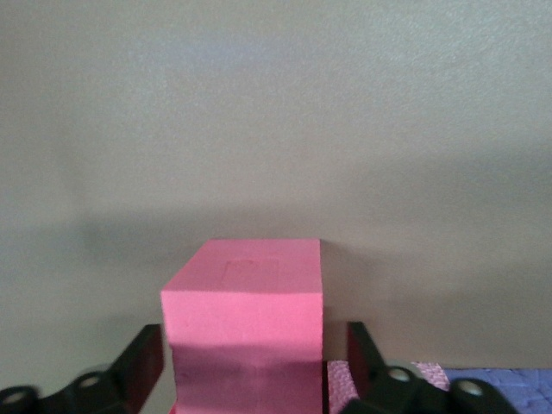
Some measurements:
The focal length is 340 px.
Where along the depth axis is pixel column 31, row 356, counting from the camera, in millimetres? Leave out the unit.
214
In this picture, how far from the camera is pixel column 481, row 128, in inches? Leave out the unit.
6.0
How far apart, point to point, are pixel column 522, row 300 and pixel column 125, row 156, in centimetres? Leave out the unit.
21.6
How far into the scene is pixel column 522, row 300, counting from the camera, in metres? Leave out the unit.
0.165
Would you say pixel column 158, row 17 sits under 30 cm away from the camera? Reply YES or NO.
YES
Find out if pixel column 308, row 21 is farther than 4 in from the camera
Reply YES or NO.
YES
